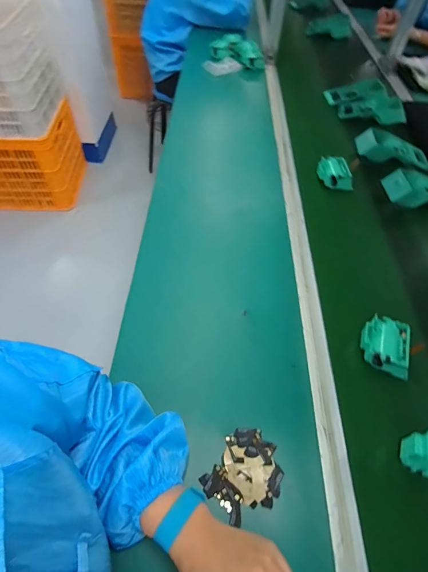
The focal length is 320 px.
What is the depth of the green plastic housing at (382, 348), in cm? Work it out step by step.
Edge pixels: (385, 316), (385, 373)
True span: about 8.7 cm
Apparent span = 373 - 316 = 57 px
Distance = focal length * true span / apparent span = 320 * 8.7 / 57 = 48.8 cm
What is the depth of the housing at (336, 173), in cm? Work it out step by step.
Edge pixels: (316, 174), (352, 174)
True span: about 8.3 cm
Apparent span = 352 - 316 = 36 px
Distance = focal length * true span / apparent span = 320 * 8.3 / 36 = 73.8 cm
